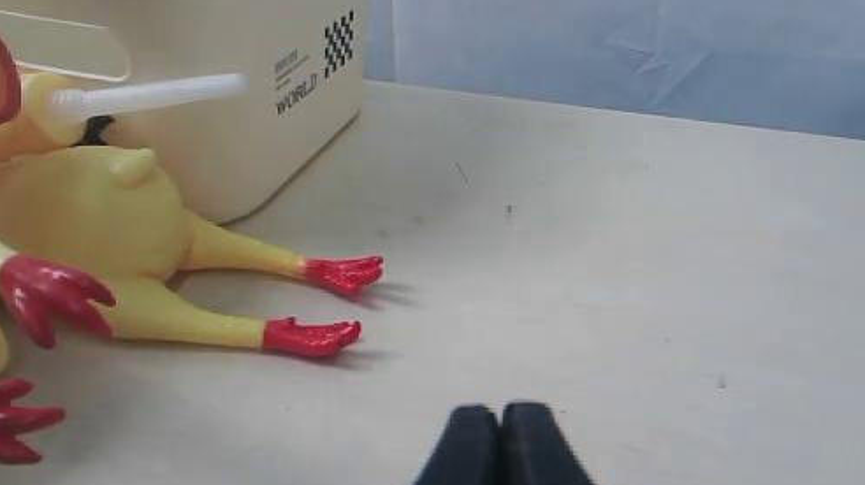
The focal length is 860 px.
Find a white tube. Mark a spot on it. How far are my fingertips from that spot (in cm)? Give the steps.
Where the fingertips would meet: pixel (495, 465), depth ≈ 12.0 cm
White tube: pixel (74, 104), depth ≈ 42.4 cm
Forward = object depth - fingertip depth = 42.4 - 12.0 = 30.4 cm
Right of the fingertips ≈ -20.6 cm
Down from the fingertips ≈ -9.5 cm
Straight-line distance = sqrt(forward^2 + right^2 + down^2) = sqrt(30.4^2 + (-20.6)^2 + (-9.5)^2) = 37.9 cm
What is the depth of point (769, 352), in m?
0.43
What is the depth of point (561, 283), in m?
0.47
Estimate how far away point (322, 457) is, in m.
0.35
